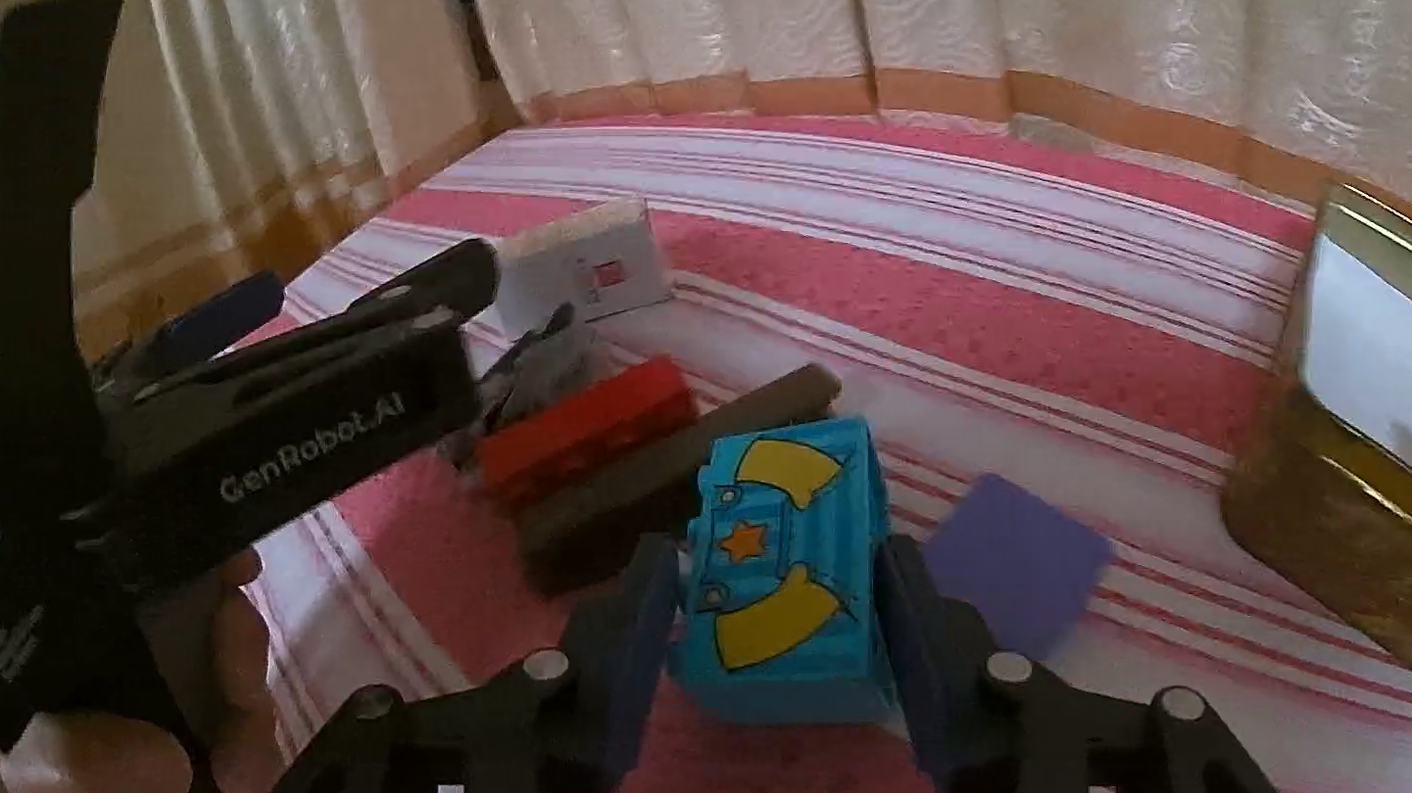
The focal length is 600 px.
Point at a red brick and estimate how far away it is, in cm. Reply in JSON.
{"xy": [590, 434], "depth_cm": 15.6}
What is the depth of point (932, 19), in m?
0.300
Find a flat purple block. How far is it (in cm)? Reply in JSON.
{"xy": [1019, 563], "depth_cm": 12.3}
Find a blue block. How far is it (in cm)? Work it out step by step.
Position in the image: (785, 563)
Edges: (685, 578), (874, 569)
Size in pixels = √((874 - 685)² + (578 - 569)²) = 189 px
Actual size ≈ 3.5 cm
Distance = focal length × actual size / size in pixels = 600 × 3.5 / 189 = 11.1 cm
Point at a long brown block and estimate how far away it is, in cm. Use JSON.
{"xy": [668, 469], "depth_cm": 15.1}
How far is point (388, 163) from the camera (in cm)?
44.3
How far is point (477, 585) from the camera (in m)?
0.160
